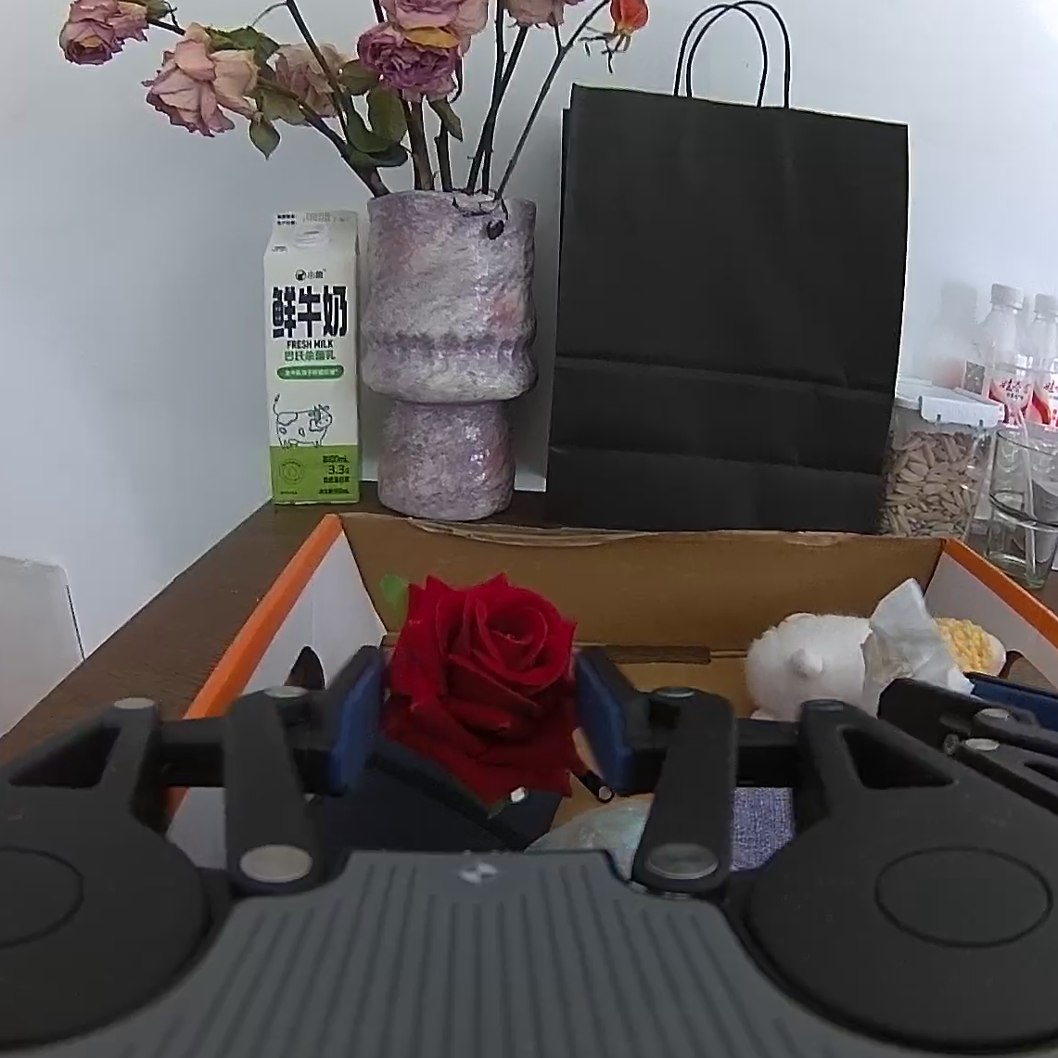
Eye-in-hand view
Tip to tip, the milk carton seen at (313, 248) measures about 23.1 cm.
The red rose seen at (478, 667) appears at a camera distance of 14.0 cm.
